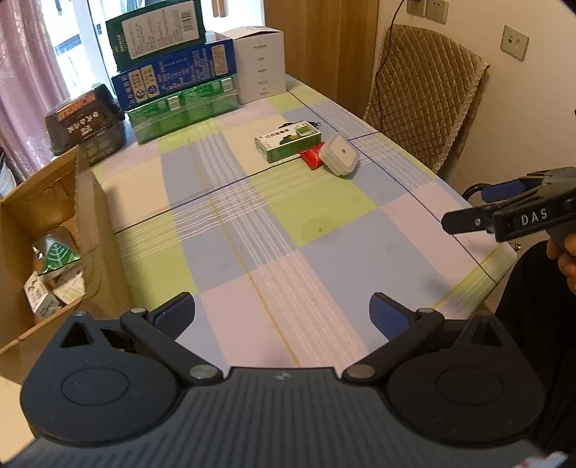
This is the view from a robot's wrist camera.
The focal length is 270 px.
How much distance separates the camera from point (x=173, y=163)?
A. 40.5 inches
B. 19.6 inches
B.
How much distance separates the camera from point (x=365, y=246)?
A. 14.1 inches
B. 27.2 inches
A.
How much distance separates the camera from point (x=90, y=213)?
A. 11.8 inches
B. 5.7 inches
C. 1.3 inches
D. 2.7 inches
A.
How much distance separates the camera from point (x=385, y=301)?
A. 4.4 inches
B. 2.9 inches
A.
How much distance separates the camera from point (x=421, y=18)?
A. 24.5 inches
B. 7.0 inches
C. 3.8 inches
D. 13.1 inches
A.
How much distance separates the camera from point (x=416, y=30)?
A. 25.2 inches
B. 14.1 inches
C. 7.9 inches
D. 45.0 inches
A.
